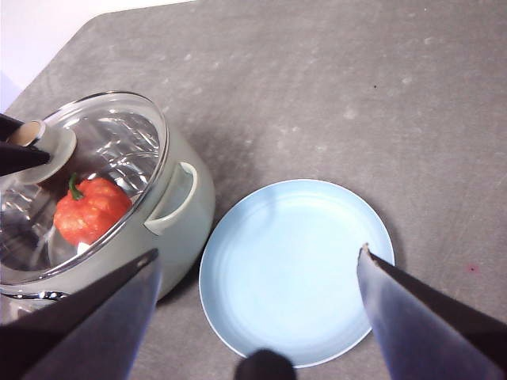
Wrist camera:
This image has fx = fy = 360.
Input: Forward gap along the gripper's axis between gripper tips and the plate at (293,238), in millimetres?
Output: The approach depth from the fingertips to the plate at (293,238) is about 236 millimetres.
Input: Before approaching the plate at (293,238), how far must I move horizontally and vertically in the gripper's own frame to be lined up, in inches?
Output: The sideways and vertical offset from the gripper's axis to the plate at (293,238) is 1.5 inches to the right and 4.9 inches down.
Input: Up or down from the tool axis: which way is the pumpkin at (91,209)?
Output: To aim directly at the pumpkin at (91,209), the end effector must shift, in its own frame, down.
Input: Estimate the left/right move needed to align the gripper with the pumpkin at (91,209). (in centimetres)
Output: Centering the tool tip on the pumpkin at (91,209) calls for a sideways translation of 17.7 centimetres to the left.
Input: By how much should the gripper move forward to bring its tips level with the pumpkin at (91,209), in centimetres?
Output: Along the tool axis, the pumpkin at (91,209) sits beyond the tool tip by 22.9 centimetres.
